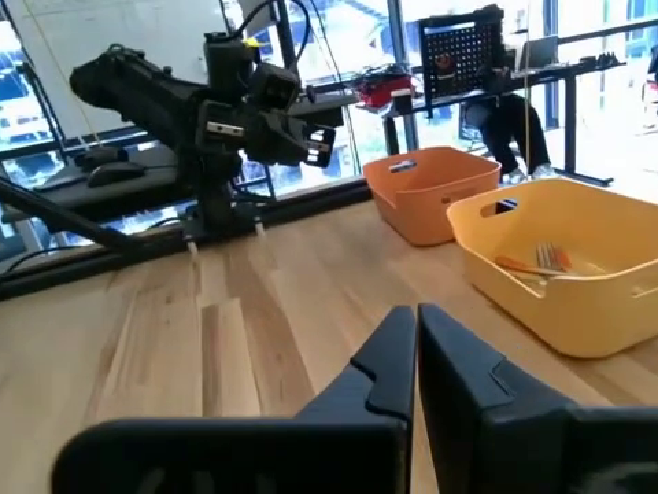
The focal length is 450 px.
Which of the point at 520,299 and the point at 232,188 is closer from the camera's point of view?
the point at 520,299

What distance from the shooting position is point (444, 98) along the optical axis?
2326mm

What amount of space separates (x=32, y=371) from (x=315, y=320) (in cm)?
29.3

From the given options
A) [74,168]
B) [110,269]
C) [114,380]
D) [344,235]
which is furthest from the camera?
[74,168]

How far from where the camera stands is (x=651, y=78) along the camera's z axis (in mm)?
3824

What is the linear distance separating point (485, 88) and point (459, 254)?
2160 millimetres

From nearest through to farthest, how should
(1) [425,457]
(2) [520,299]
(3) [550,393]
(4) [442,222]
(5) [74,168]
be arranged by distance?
(3) [550,393] → (1) [425,457] → (2) [520,299] → (4) [442,222] → (5) [74,168]

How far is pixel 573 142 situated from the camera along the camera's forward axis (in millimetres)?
3042

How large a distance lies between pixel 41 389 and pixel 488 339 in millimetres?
417

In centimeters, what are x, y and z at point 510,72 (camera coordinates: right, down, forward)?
(104.2, -100.3, 244.5)

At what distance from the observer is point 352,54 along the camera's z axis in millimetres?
3524

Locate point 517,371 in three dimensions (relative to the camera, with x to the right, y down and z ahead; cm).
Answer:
(3.0, 2.0, 6.8)

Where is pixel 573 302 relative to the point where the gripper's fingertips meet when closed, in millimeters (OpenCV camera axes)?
(146, 19, 180)

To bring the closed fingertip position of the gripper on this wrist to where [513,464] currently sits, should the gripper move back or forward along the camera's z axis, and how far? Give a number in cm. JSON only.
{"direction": "back", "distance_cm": 6.1}

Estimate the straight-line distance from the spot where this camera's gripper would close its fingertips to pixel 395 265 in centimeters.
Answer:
42.9

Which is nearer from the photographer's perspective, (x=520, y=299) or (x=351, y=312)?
(x=520, y=299)

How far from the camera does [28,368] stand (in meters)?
0.486

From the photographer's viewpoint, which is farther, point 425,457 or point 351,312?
point 351,312

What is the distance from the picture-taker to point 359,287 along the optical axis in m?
0.500

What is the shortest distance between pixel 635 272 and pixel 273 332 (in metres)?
0.318

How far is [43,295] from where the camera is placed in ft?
2.192

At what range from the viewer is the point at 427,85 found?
89.35 inches

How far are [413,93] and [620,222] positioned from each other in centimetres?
219.9

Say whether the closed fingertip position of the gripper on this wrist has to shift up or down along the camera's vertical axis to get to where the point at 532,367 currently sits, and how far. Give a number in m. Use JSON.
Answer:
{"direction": "down", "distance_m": 0.073}

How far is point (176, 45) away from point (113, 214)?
7.338ft

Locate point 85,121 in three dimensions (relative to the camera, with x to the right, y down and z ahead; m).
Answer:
(-1.539, -0.800, 2.972)

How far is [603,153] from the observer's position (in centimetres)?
331.7
